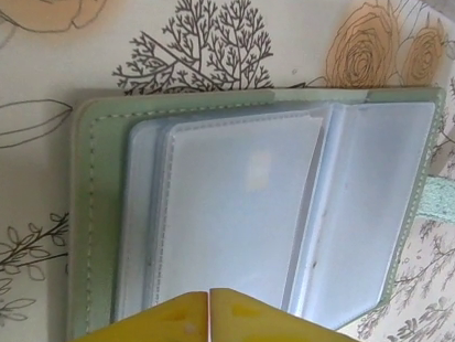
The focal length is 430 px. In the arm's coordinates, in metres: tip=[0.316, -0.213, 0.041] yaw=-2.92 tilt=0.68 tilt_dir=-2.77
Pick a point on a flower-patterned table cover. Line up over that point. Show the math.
Flower-patterned table cover: at (3, 4)
Where the gripper would land: (168, 276)
Gap right in the picture ≈ -0.026 m
Gap up in the picture ≈ 0.064 m
Picture right, in the arm's axes = (cos(yaw), sin(yaw)) = (cos(-2.92), sin(-2.92)) = (-0.976, -0.220)
Picture up, in the arm's axes = (-sin(yaw), cos(yaw)) = (0.220, -0.976)
Move = gap right · picture right + gap up · picture up = -0.026 · (-0.976, -0.220) + 0.064 · (0.220, -0.976) = (0.039, -0.057) m
Target = tip + move = (0.316, -0.213) + (0.039, -0.057) = (0.355, -0.270) m
Distance to move = √(0.039² + (-0.057)²) = 0.069 m
Lined up to begin with (within 0.02 m)? 0.069 ≥ 0.02, so no
